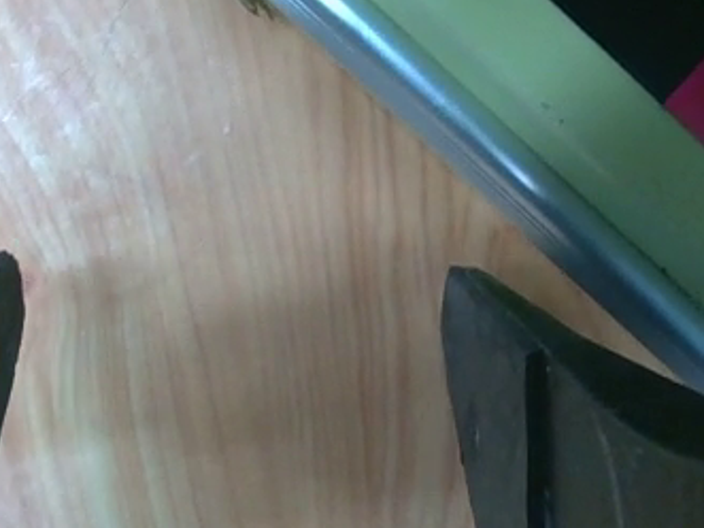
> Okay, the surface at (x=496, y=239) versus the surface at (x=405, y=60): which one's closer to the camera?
The surface at (x=405, y=60) is in front.
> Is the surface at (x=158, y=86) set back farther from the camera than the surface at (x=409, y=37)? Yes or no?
Yes
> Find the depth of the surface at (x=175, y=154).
Approximately 175 millimetres.
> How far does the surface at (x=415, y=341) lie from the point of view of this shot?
I'd estimate 185 millimetres.
